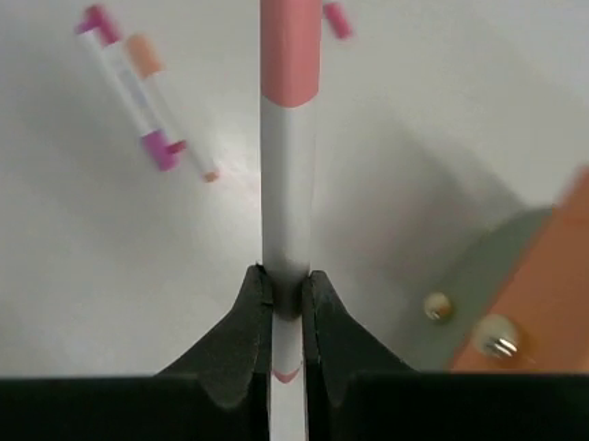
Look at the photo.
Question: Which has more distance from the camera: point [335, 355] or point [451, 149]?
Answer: Point [451, 149]

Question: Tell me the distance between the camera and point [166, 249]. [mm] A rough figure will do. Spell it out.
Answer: Four hundred twenty-three millimetres

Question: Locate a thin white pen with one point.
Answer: [290, 139]

